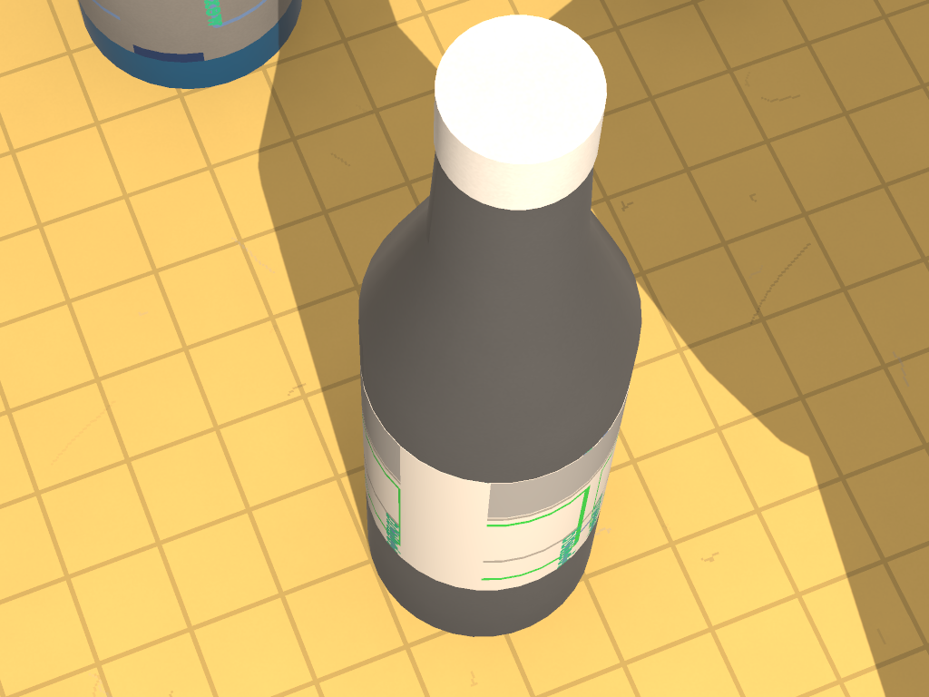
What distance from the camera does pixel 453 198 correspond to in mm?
415

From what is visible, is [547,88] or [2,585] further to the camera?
[2,585]

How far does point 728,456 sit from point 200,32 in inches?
7.35

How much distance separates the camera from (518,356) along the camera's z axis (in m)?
0.45

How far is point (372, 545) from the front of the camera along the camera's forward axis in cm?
59.3

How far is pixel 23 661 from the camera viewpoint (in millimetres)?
591

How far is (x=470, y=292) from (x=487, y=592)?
140mm

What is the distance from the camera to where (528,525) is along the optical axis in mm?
519

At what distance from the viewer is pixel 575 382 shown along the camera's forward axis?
0.46 m

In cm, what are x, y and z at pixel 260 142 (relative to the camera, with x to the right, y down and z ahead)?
(-5.8, -5.9, 65.4)

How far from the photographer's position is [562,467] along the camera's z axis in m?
0.49

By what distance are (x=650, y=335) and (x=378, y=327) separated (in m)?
0.18

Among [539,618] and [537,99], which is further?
[539,618]

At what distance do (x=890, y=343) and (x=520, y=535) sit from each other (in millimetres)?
158

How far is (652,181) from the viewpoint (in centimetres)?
65.2

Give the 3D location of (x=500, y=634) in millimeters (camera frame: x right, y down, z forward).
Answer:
(9, 75, 596)

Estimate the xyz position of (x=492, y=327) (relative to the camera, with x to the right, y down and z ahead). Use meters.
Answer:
(0.005, -0.004, 0.445)

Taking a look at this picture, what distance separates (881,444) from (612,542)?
0.08 m

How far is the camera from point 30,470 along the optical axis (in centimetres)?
61.2

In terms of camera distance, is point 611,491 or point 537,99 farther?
point 611,491

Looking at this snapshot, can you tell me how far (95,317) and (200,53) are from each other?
0.263 feet
